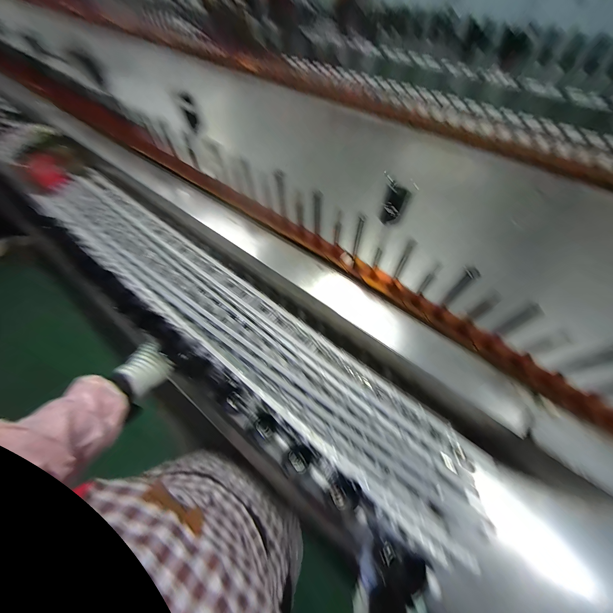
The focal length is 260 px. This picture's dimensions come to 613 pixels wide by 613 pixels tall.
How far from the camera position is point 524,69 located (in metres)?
0.842

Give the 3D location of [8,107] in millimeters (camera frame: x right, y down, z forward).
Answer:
(-1461, -975, 1268)

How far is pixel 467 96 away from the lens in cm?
81.1

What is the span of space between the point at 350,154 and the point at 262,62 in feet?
1.887

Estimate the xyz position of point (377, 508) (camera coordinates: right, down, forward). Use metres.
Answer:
(0.134, 0.383, 0.491)

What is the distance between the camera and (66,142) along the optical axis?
39.62 inches

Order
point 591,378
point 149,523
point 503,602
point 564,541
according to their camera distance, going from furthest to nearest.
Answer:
point 564,541
point 503,602
point 591,378
point 149,523

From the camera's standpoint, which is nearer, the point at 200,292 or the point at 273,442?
the point at 273,442

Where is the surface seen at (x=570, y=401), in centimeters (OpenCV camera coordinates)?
(44.3, 16.0, 43.5)

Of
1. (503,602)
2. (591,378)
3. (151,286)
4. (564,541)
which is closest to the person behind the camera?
(591,378)

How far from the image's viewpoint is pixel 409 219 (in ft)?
4.064

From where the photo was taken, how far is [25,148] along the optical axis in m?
1.196

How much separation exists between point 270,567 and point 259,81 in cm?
167.4

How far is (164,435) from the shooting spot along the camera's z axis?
1198 millimetres

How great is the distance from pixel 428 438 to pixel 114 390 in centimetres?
59.9

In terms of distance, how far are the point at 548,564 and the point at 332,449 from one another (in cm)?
95.2

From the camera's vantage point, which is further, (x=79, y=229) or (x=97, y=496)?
(x=79, y=229)

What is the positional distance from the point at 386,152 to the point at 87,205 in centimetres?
118.2

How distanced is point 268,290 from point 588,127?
3.151 ft

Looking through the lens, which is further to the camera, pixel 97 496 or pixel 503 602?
pixel 503 602

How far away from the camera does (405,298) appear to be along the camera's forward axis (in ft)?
1.806

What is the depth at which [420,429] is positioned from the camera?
55.4 cm

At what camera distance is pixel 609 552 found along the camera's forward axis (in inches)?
28.07
